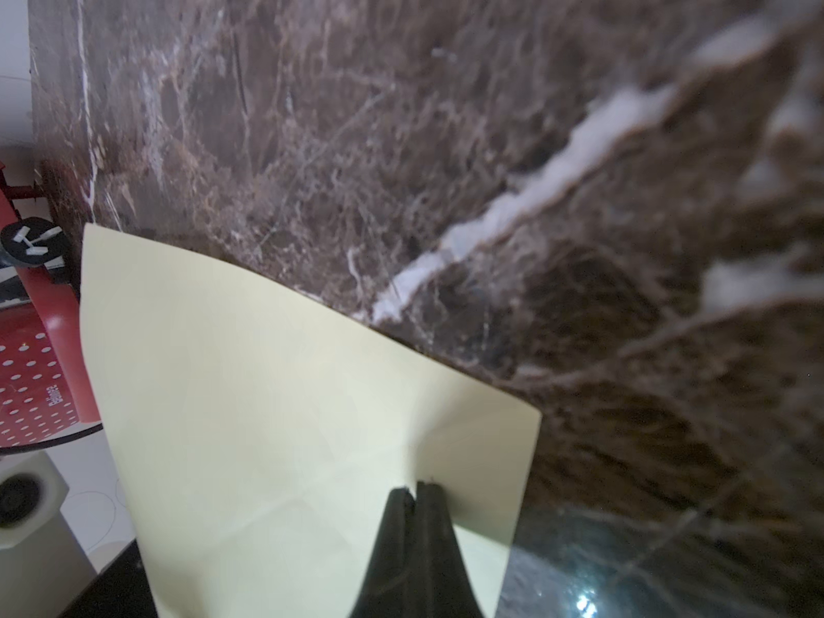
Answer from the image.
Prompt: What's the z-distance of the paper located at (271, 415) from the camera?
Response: The paper has a depth from the camera of 12.9 cm.

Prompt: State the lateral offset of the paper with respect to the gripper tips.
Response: In the left-right direction, the paper is displaced from the claw by 5.5 cm left.

